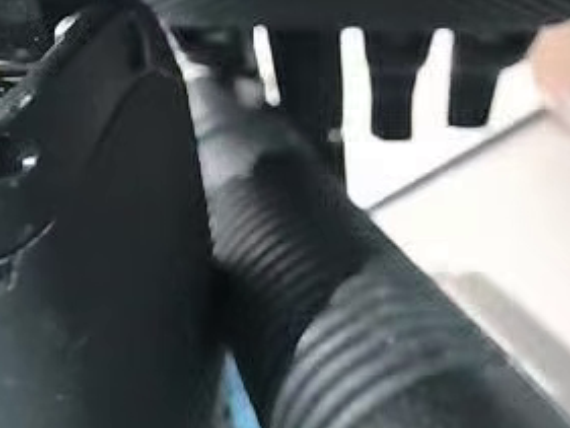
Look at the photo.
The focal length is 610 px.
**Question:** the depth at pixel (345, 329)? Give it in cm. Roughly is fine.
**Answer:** It's about 7 centimeters away.

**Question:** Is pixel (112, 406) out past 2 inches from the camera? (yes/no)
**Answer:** Yes.

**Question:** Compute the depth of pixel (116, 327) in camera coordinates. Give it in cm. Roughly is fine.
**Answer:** The camera is 6 centimeters from pixel (116, 327).

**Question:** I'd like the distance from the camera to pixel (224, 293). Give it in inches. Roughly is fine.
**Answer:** It's 3 inches away.

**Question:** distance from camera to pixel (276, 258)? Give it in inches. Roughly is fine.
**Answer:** Roughly 3 inches.

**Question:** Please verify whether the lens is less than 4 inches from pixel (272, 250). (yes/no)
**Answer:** Yes.

